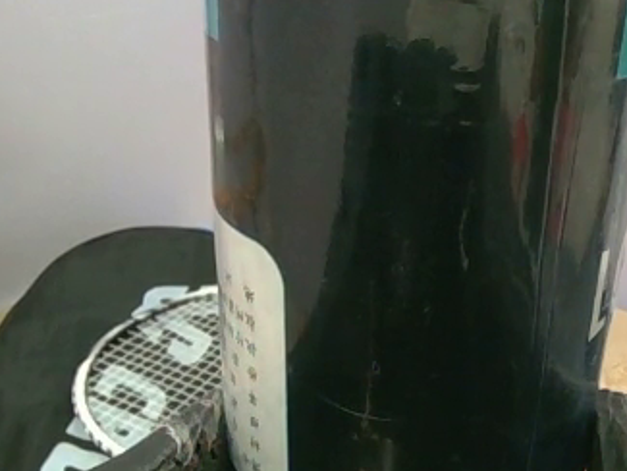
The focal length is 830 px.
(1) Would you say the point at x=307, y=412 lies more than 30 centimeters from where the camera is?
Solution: no
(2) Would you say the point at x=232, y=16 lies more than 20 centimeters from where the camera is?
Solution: no
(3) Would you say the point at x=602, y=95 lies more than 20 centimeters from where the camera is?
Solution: no
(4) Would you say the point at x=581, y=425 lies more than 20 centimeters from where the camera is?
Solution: no
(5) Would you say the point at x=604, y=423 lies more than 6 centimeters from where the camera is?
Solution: yes
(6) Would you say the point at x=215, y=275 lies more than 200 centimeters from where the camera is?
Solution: no
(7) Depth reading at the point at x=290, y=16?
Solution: 9.6 centimeters
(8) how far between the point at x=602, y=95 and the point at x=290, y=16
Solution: 3.7 centimeters
